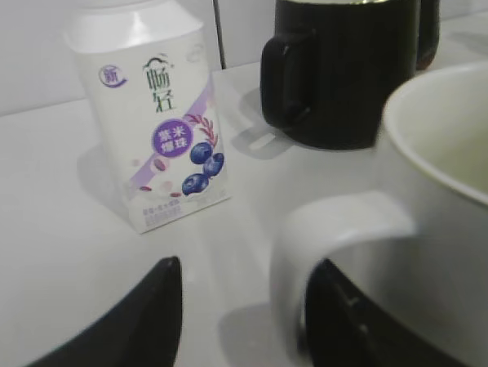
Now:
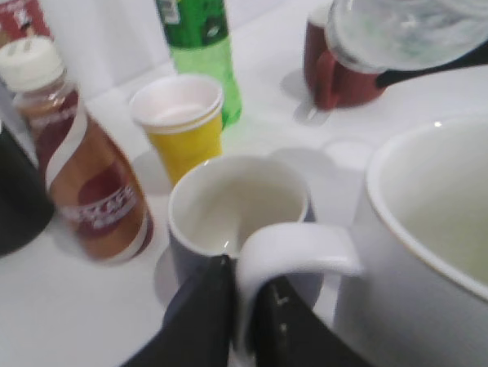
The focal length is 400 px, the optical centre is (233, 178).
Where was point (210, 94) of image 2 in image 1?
out of view
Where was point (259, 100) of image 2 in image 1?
out of view
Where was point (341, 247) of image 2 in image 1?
moved
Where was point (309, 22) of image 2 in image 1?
out of view
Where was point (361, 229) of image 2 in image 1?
moved
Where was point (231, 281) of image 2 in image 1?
on the gripper
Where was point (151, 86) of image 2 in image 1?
out of view
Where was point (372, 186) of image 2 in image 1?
moved
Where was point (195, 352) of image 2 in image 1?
on the gripper
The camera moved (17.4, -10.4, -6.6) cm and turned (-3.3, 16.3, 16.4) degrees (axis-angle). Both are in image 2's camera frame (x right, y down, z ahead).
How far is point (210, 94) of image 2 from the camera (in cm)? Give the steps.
Match in image 1: out of view, so can't triangulate
Depth ≈ 32.0 cm
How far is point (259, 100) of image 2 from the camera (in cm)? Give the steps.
Match in image 1: out of view, so can't triangulate
Depth ≈ 43.7 cm
